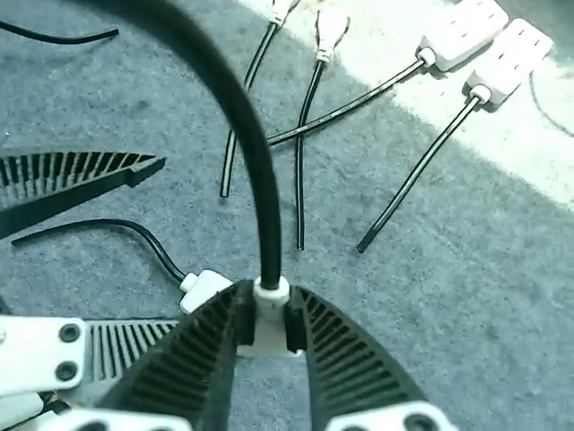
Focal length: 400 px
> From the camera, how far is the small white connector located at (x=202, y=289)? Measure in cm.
Somewhere near 23.6 cm.
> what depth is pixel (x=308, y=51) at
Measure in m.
About 0.279 m.
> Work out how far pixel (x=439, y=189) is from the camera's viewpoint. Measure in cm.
Maybe 26.0 cm.
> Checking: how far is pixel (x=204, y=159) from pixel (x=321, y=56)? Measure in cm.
About 10.4 cm, straight-line.
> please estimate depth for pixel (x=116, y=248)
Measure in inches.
That's 10.2 in.
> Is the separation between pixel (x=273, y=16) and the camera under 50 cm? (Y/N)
Y.
